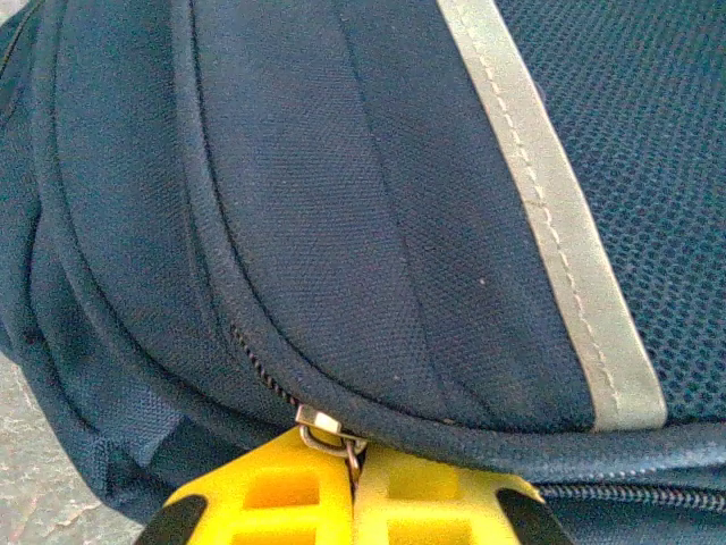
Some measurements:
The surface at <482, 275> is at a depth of 6.7 centimetres.
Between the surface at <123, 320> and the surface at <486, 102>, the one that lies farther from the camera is the surface at <123, 320>.
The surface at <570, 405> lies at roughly 6.0 centimetres from the camera.
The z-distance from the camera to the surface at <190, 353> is 9.6 centimetres.
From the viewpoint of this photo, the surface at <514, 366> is 6.2 centimetres away.
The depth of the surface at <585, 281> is 6.3 centimetres.
